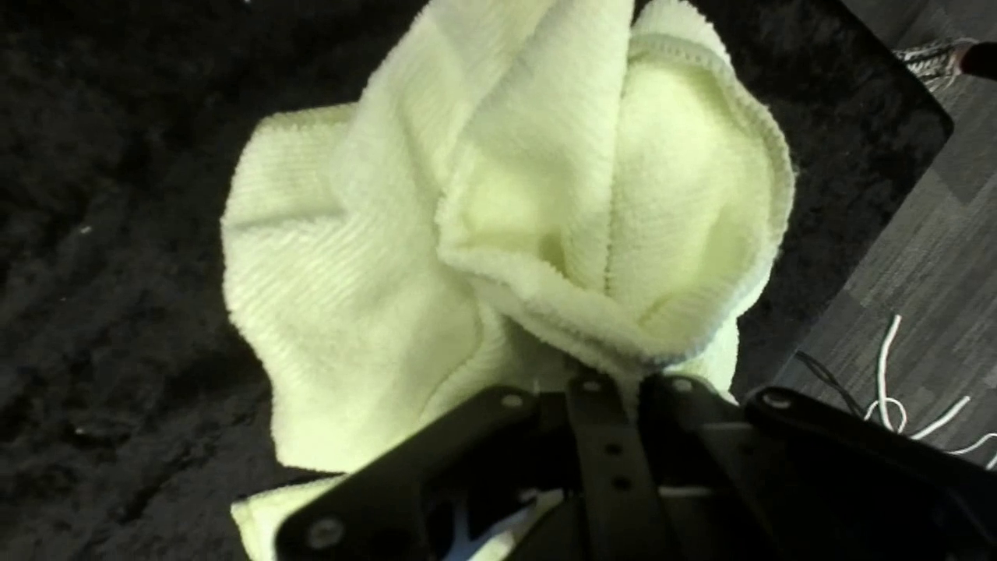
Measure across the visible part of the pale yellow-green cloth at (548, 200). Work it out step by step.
Physical span ~ 14.3 cm
Edges: (225, 272), (786, 148)
Apparent span = sqrt((786 - 225)**2 + (272 - 148)**2) = 575 px
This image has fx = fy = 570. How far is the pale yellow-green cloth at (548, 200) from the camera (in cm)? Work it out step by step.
Distance from the camera = focal length * physical span / apparent span = 570 * 14.3 / 575 = 14.2 cm
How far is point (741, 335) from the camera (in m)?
0.217
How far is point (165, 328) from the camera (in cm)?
17.6
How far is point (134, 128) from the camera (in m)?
0.157
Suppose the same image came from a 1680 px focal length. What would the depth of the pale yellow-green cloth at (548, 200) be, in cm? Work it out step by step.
Distance from the camera = focal length * physical span / apparent span = 1680 * 14.3 / 575 = 41.8 cm
